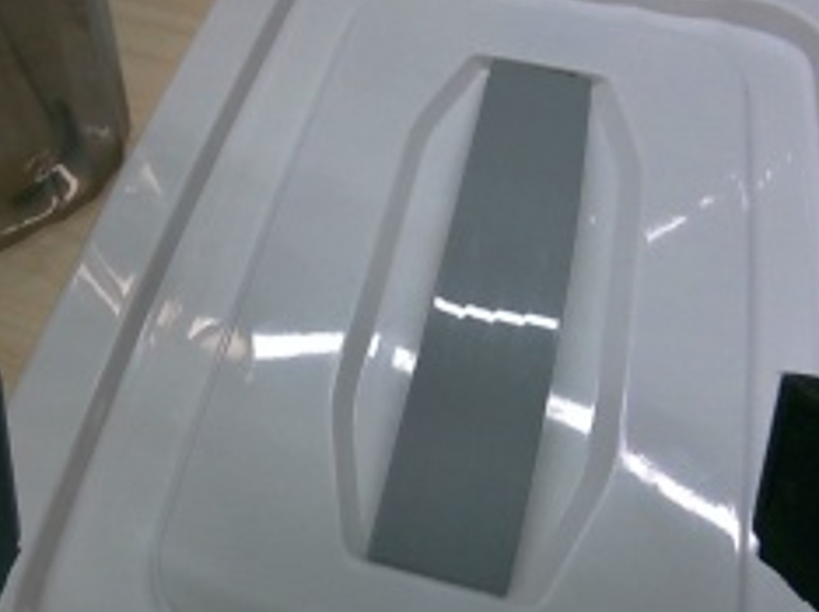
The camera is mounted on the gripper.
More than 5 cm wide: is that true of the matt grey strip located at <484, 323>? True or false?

False

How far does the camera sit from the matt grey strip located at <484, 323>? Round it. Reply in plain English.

Looking through the camera, the matt grey strip located at <484, 323> is about 0.15 m away.

